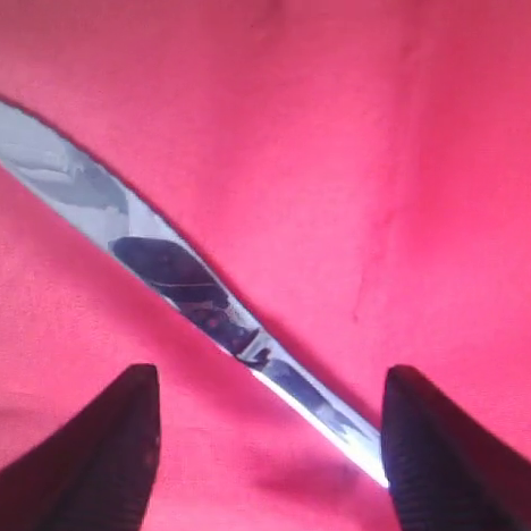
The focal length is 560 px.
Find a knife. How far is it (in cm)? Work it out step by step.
Pixel: (50, 165)
Endpoints: (160, 295), (196, 252)
Apparent span = sqrt((196 - 160)^2 + (295 - 252)^2) = 56 px
Real span ≈ 1.5 cm
Depth = focal length * real span / apparent span = 560 * 1.5 / 56 = 15.0 cm
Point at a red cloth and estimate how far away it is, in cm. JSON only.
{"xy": [401, 173], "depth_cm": 14.9}
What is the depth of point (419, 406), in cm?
9.7
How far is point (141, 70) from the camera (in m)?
0.144
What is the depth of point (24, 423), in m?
0.147
